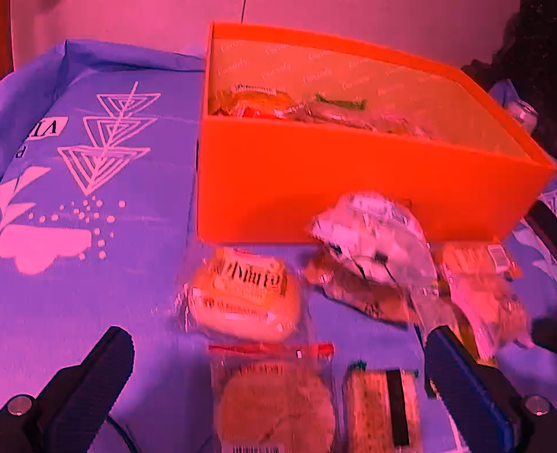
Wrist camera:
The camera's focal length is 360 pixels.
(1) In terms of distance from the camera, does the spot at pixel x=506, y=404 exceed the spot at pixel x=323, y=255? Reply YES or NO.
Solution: NO
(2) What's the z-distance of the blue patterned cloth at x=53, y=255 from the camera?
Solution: It's about 24.7 cm away.
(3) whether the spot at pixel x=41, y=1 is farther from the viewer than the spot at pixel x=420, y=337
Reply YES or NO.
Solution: YES
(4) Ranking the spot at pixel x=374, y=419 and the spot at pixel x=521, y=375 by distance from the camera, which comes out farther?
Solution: The spot at pixel x=521, y=375 is further.
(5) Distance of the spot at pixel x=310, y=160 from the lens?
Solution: Looks like 23.1 cm.
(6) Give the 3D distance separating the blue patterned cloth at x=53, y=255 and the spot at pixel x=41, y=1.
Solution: I get 42.9 cm.
